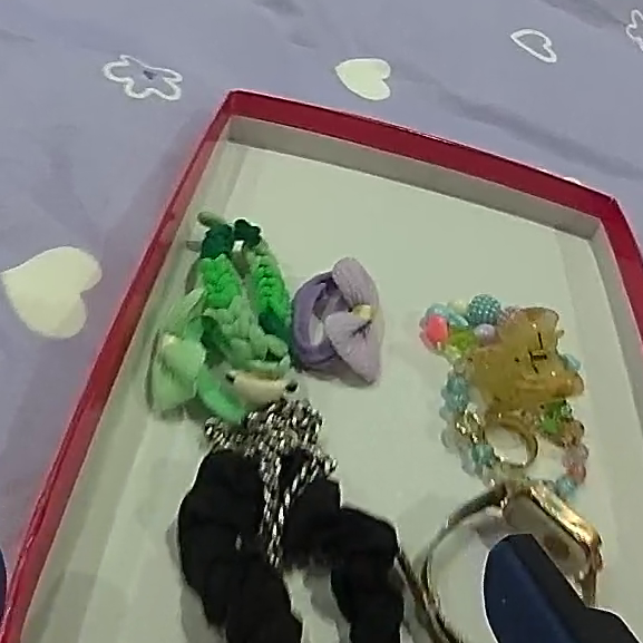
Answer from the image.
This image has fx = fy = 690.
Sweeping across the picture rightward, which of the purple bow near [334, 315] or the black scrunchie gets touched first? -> the black scrunchie
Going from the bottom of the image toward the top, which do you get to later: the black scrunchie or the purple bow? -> the purple bow
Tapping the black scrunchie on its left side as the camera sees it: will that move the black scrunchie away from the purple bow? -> no
